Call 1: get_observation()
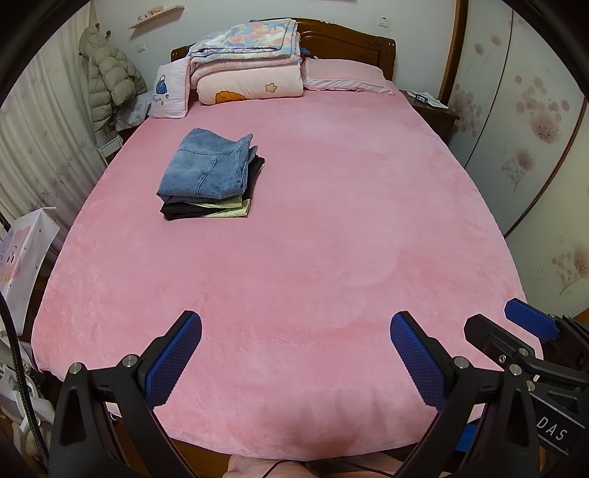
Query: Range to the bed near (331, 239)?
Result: 20.9 in.
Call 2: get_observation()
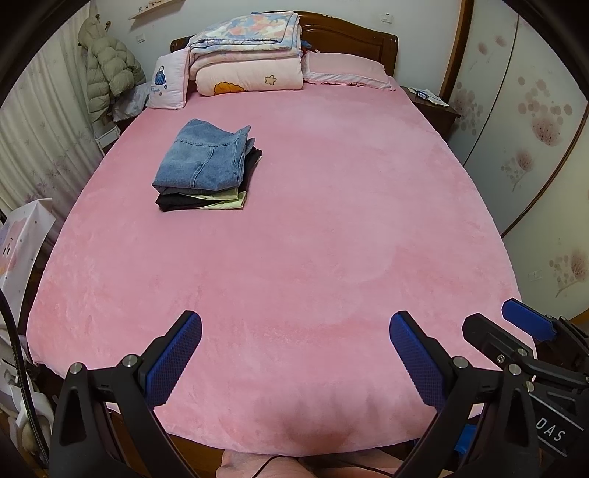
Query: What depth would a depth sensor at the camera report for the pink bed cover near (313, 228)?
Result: About 21.0 in.
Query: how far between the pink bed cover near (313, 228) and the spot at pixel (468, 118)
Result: It's about 69.7 in.
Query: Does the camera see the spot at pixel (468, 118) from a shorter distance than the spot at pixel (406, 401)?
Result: Nope.
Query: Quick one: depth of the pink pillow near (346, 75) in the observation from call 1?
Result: It's about 43.6 in away.
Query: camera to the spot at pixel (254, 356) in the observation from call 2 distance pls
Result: Approximately 14.6 in.
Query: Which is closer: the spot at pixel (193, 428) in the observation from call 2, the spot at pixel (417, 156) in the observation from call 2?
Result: The closer one is the spot at pixel (193, 428) in the observation from call 2.
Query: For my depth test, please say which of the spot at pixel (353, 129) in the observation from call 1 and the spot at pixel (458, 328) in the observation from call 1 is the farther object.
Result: It's the spot at pixel (353, 129) in the observation from call 1.
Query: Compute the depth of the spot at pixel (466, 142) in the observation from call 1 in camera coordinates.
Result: 50.0 in, roughly.
